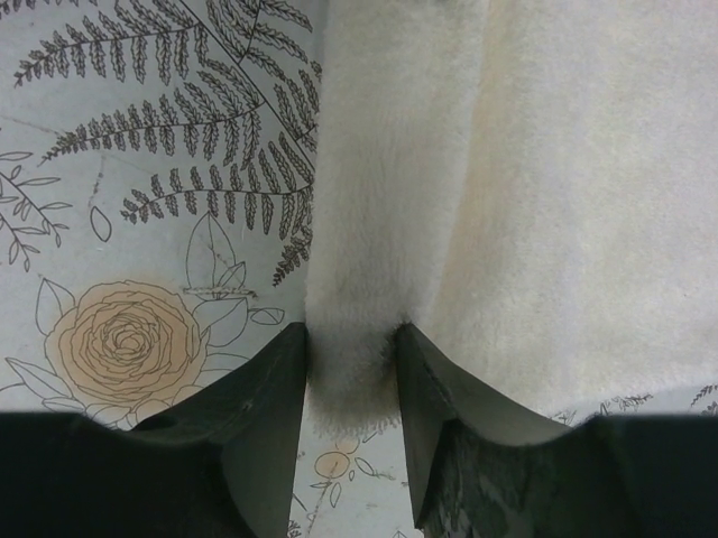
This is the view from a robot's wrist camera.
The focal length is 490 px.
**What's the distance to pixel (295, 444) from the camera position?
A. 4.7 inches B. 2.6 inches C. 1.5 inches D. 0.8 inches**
A

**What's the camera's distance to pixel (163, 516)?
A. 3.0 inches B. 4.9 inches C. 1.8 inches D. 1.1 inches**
C

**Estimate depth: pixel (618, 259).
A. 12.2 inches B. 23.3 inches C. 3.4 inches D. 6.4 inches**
D

